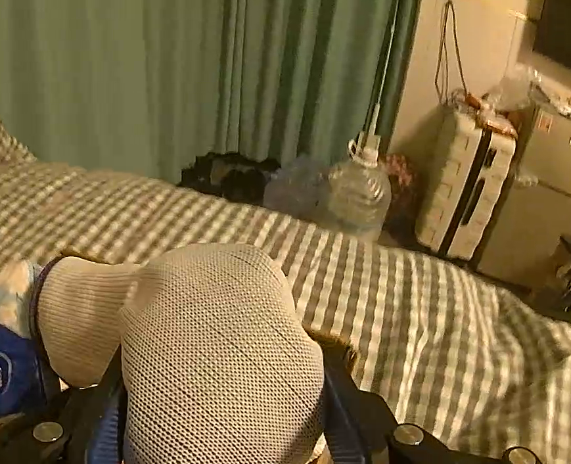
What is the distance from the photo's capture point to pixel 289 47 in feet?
6.355

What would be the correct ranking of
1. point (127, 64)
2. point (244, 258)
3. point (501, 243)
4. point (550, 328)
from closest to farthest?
point (244, 258)
point (550, 328)
point (127, 64)
point (501, 243)

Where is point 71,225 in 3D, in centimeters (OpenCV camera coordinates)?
(-25.8, -1.0, 44.6)

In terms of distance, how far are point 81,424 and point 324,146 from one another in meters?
2.148

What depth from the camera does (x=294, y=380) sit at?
0.100 metres

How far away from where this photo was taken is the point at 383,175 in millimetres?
1522

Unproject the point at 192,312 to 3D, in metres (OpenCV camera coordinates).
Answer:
(-0.024, 0.021, 0.103)

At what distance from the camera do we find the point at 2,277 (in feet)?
0.516

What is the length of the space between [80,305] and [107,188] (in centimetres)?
44.6

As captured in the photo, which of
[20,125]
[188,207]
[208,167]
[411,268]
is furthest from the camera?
[208,167]

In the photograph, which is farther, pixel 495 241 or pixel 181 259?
pixel 495 241

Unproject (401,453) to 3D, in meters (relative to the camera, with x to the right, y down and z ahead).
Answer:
(0.025, 0.044, 0.072)

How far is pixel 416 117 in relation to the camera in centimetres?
190.2

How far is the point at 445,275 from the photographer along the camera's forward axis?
0.445 m

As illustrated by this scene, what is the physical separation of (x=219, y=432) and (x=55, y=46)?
3.794 ft

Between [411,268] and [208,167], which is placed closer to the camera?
[411,268]

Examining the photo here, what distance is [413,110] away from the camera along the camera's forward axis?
189.4 centimetres

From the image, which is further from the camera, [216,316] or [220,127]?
[220,127]

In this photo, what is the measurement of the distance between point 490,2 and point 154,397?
2.087m

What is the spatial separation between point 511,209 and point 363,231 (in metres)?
0.685

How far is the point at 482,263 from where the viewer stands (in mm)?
1685

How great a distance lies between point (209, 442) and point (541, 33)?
6.904ft

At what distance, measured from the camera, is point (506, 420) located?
0.269m
